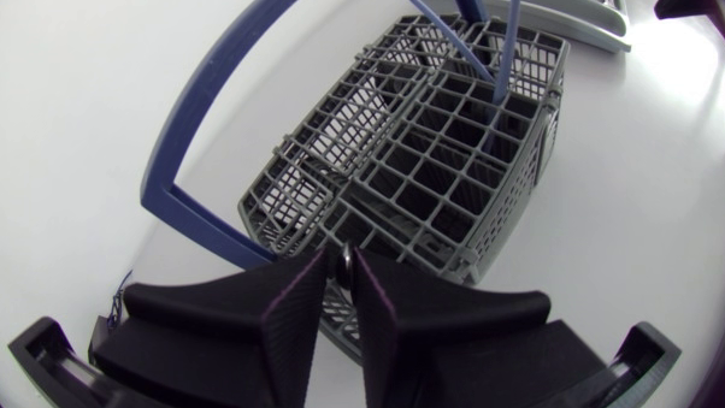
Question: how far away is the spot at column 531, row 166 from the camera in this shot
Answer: About 14.7cm.

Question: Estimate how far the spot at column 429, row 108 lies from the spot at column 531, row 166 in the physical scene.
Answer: About 7.5cm.

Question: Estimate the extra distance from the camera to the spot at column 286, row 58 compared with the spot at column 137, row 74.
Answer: About 19.3cm.

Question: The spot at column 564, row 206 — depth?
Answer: About 18.9cm.

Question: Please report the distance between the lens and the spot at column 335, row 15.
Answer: About 54.4cm.

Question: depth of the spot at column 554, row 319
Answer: About 16.0cm.

